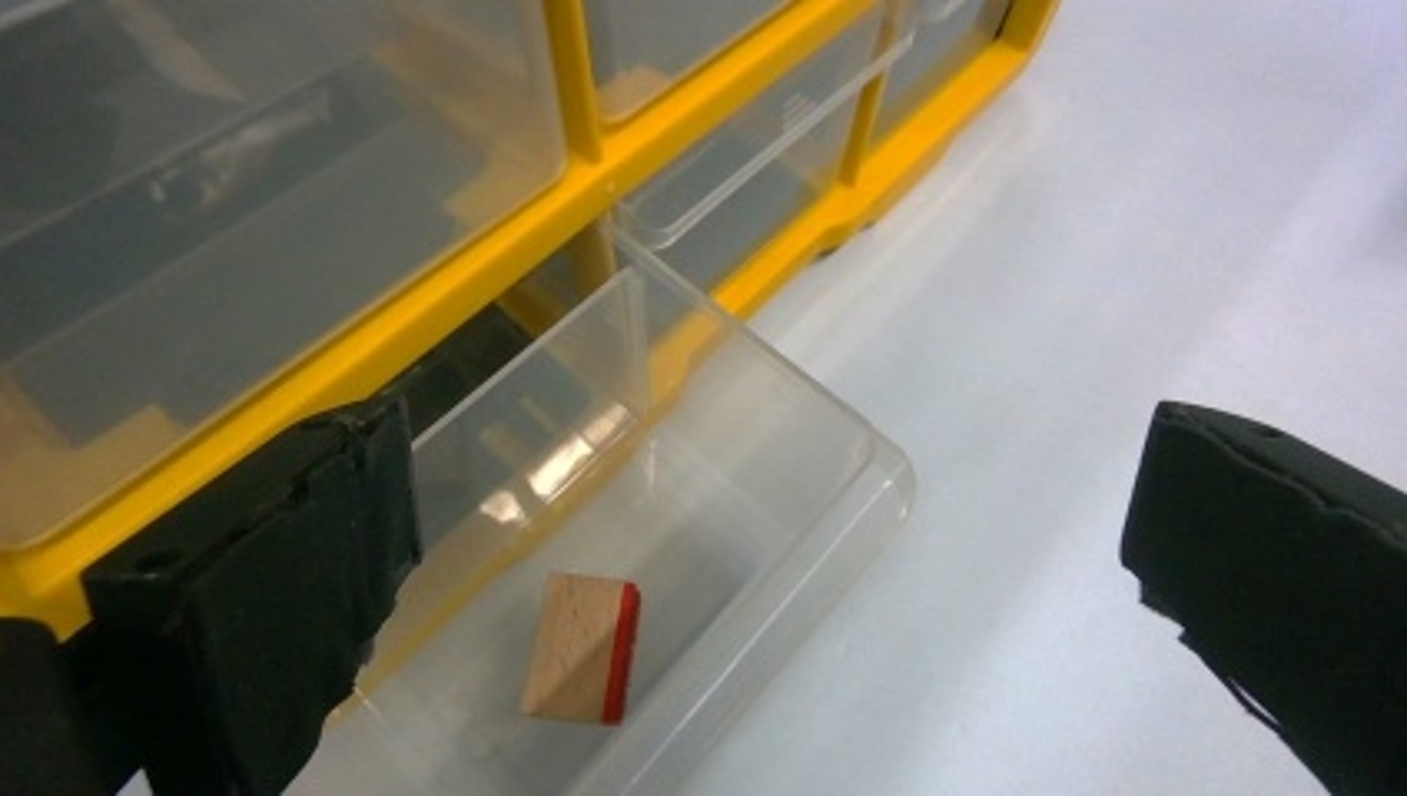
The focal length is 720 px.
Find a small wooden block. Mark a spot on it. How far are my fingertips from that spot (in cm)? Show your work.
Where the fingertips would meet: pixel (764, 446), depth ≈ 11.4 cm
Small wooden block: pixel (582, 651), depth ≈ 18.1 cm
Forward = object depth - fingertip depth = 18.1 - 11.4 = 6.7 cm
Right of the fingertips ≈ -4.0 cm
Down from the fingertips ≈ 5.6 cm
Distance = √(forward² + right² + down²) = √(6.7² + (-4.0)² + 5.6²) = 9.6 cm
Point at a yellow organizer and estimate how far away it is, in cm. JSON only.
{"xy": [350, 363], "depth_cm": 12.8}
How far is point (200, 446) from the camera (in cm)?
11.8
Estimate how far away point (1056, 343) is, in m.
0.27
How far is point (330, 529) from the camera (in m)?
0.07
